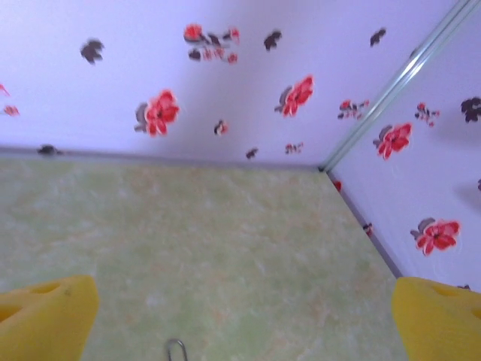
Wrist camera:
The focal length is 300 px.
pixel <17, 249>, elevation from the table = 0.0 centimetres
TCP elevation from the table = 40.6 centimetres
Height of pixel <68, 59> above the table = 19.6 centimetres
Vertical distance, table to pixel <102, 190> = 0.0 centimetres
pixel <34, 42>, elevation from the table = 21.2 centimetres
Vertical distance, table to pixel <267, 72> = 26.0 centimetres
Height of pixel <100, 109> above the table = 10.4 centimetres
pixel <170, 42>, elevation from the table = 26.7 centimetres
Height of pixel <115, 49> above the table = 23.0 centimetres
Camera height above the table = 48.5 centimetres
